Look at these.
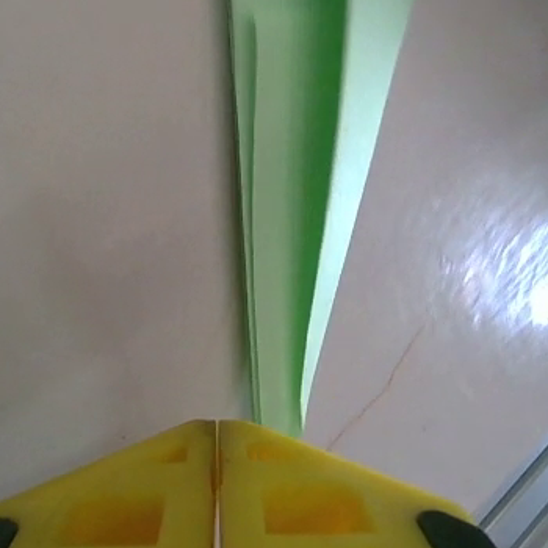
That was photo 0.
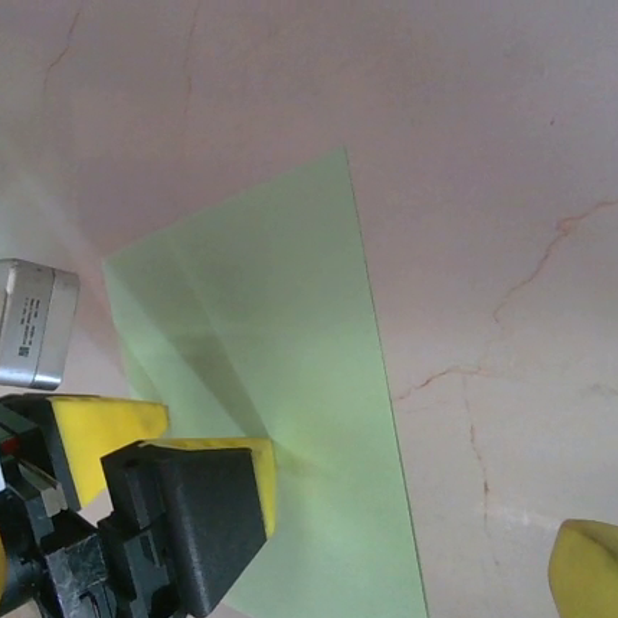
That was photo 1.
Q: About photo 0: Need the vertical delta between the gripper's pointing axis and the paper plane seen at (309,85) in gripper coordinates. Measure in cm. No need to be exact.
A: Up: 5 cm
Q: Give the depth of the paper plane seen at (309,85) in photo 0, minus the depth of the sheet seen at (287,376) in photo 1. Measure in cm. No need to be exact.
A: -11 cm
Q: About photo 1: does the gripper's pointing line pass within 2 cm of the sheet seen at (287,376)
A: No
